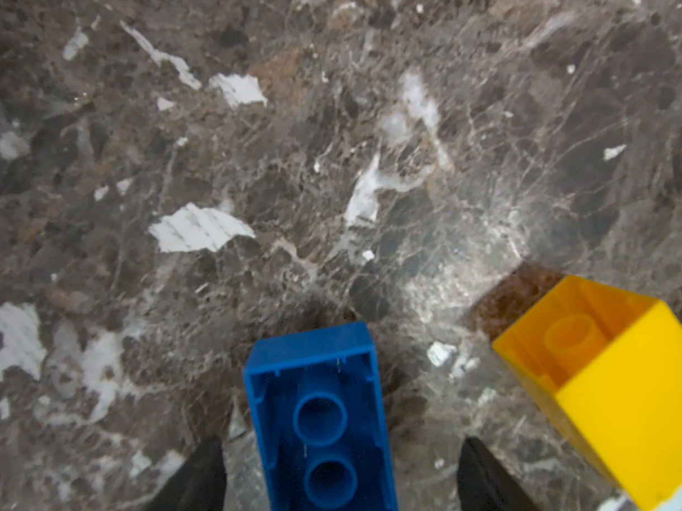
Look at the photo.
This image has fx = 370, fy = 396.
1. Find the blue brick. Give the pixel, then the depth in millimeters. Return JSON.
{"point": [321, 432], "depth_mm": 95}
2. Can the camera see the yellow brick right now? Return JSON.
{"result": true}
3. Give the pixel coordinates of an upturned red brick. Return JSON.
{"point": null}
